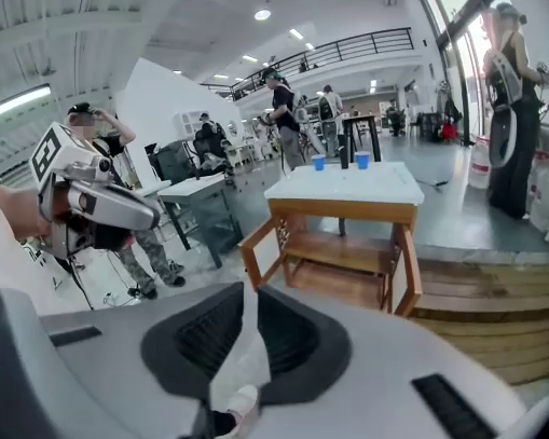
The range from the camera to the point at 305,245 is 893 mm.
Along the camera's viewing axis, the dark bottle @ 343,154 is 760 mm out.
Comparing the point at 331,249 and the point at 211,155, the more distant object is the point at 211,155.
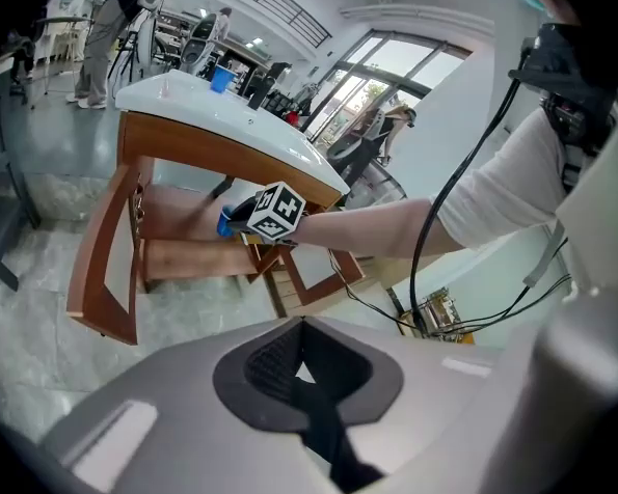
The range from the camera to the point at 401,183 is 2031 mm.
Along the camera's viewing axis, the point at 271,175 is 328 mm out.
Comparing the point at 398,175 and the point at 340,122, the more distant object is the point at 340,122.
